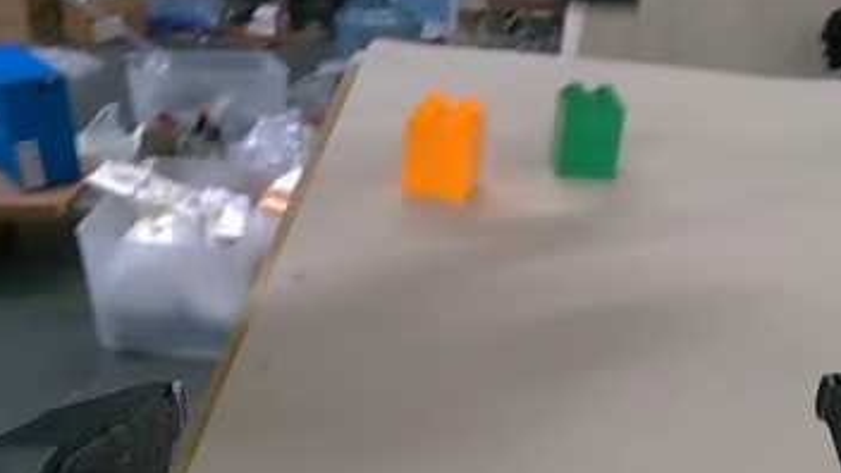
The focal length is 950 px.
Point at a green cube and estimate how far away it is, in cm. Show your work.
Pixel: (591, 127)
Edges: (586, 177), (593, 87)
Apparent span = sqrt((593 - 586)**2 + (177 - 87)**2) = 90 px
Real span ~ 4.6 cm
Depth = focal length * real span / apparent span = 950 * 4.6 / 90 = 48.6 cm
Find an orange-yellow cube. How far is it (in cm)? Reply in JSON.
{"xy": [443, 149], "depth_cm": 43.9}
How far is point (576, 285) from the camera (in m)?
0.39
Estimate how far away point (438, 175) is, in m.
0.45
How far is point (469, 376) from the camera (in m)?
0.32
